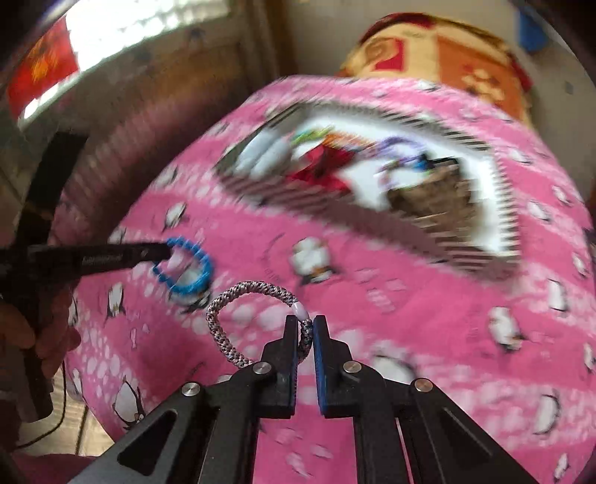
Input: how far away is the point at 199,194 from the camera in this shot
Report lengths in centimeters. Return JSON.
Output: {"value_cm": 27.6}
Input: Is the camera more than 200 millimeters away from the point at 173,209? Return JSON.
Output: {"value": true}
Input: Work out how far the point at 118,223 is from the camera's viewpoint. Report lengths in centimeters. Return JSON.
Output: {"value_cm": 38.2}
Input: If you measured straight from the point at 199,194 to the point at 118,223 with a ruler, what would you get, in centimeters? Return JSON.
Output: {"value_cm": 28.3}
